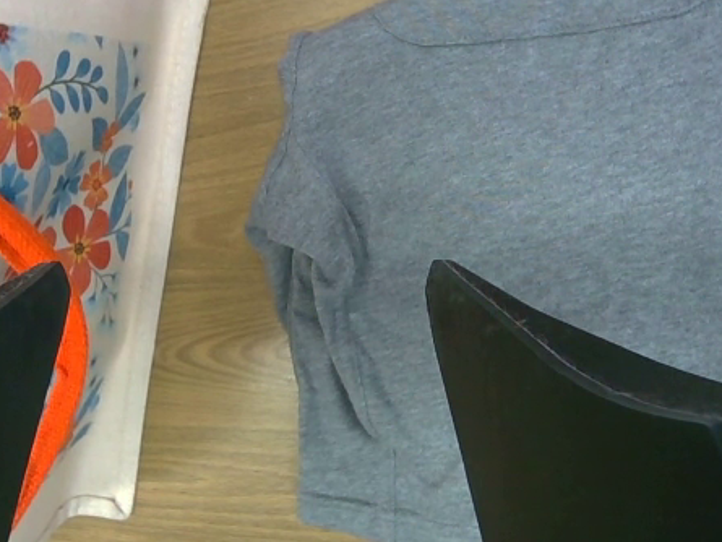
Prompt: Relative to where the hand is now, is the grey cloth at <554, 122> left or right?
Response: Right

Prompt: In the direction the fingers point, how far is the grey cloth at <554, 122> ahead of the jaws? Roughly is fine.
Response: 11 cm

